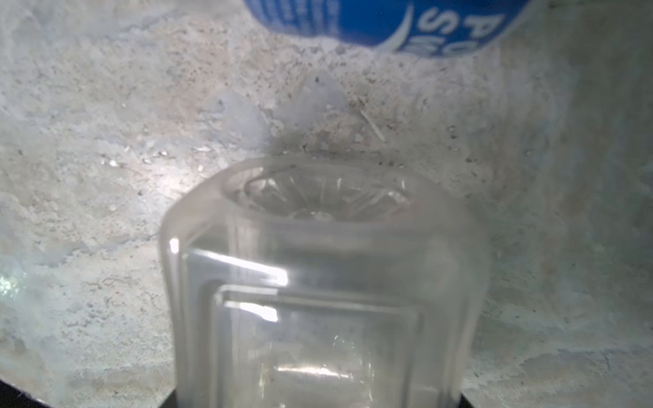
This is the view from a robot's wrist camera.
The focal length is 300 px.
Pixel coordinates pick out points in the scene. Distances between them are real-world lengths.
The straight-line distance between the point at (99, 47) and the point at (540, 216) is 15.1 centimetres.
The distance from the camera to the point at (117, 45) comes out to 9.2 centimetres.
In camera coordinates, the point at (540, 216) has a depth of 10.1 centimetres.
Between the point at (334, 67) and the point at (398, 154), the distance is 3.2 centimetres.
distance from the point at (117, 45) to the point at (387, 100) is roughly 8.8 centimetres
